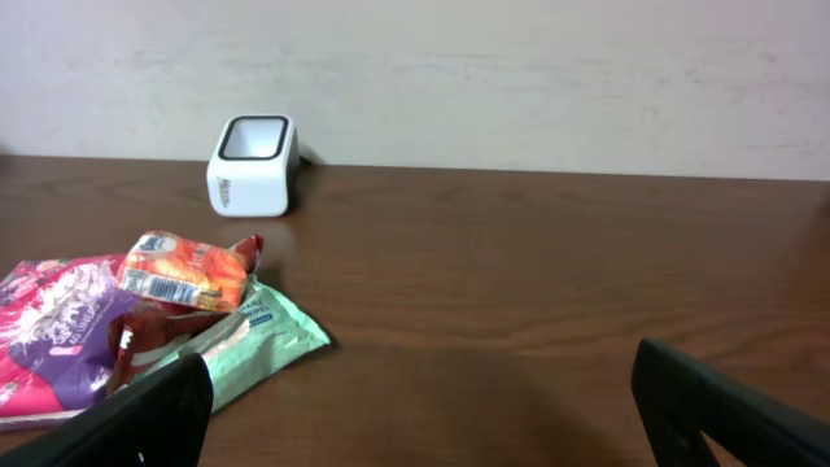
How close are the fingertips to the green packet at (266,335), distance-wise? about 206 millimetres
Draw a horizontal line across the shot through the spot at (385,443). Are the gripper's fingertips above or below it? above
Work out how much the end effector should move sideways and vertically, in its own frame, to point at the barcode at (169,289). 150 millimetres left, then 69 millimetres down
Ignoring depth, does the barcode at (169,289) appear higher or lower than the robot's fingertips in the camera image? higher
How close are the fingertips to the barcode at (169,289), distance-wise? about 221 millimetres
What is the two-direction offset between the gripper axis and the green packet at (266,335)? 96 millimetres left, then 105 millimetres down
